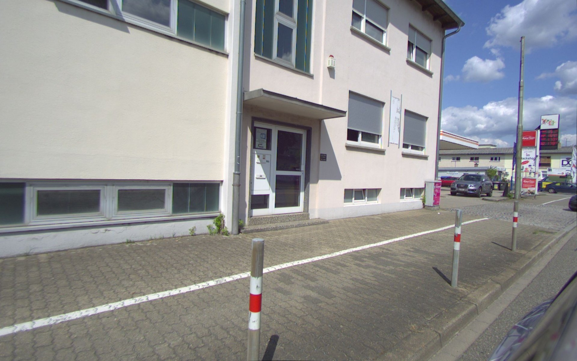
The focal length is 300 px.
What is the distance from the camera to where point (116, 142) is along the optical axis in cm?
473

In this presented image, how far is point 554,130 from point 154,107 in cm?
3566

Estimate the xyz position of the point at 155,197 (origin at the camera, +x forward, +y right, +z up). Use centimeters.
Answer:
(535, -231, -35)

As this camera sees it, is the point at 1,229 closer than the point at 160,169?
Yes

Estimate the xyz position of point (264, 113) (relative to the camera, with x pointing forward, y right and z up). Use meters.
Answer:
(6.64, -0.44, 1.36)

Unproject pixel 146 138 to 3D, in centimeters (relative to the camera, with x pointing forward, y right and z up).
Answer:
(502, -233, 62)

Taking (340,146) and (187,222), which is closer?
(187,222)

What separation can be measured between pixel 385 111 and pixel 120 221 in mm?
8272

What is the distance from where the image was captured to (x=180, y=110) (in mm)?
5382

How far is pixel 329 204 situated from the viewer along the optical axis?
8.12 meters

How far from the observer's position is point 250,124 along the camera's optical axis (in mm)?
6394

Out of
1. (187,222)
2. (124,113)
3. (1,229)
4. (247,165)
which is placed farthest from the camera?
(247,165)

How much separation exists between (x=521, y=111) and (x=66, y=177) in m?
25.8

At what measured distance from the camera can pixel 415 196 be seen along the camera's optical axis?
11706mm

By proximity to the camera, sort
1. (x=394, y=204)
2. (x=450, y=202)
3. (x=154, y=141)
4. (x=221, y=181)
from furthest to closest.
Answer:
(x=450, y=202)
(x=394, y=204)
(x=221, y=181)
(x=154, y=141)

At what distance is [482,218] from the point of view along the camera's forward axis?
9812 millimetres

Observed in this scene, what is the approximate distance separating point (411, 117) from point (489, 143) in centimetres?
7934

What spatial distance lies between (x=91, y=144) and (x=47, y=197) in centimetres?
95

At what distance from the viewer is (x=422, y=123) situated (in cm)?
1173

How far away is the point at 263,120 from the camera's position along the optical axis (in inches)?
260

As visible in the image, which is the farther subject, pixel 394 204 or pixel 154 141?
pixel 394 204

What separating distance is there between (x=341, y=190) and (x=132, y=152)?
215 inches

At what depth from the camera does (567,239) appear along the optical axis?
7.58 metres
